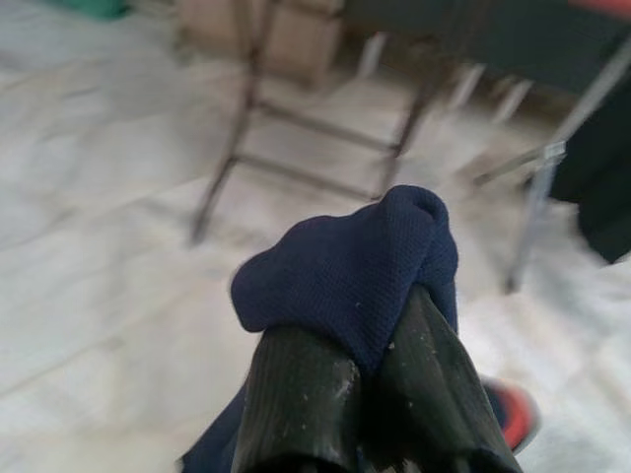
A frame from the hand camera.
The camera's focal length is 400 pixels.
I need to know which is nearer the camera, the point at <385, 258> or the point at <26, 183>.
point at <385, 258>

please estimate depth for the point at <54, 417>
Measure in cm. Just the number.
66.3

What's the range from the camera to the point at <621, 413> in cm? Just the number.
85.9

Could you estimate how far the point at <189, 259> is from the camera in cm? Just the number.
88.9

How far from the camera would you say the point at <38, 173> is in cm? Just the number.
95.8

